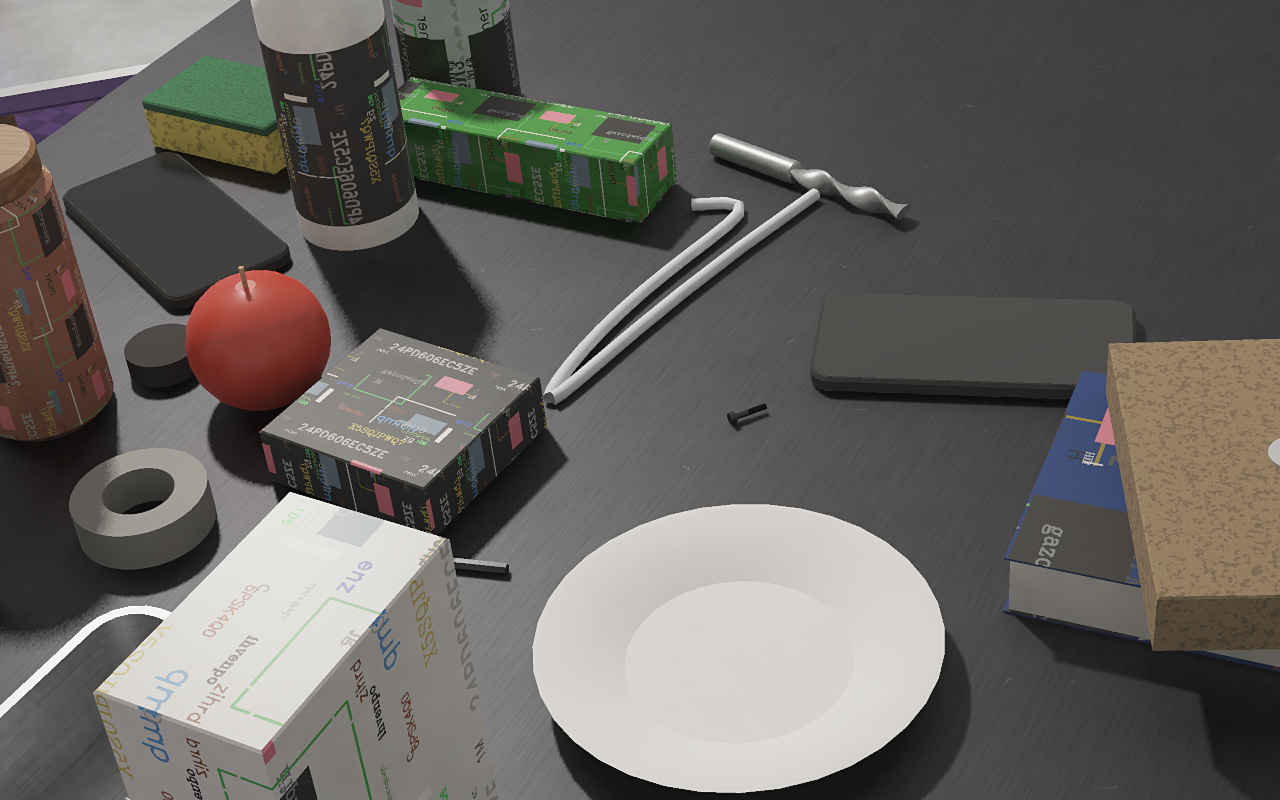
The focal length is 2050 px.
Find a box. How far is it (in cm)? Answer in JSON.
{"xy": [537, 150], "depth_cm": 107.9}
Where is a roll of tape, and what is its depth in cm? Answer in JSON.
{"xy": [150, 527], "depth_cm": 88.0}
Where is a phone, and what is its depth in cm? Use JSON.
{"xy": [965, 344], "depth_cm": 95.4}
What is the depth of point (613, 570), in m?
0.842
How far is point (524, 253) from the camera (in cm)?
106.4
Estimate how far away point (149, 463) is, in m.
0.917
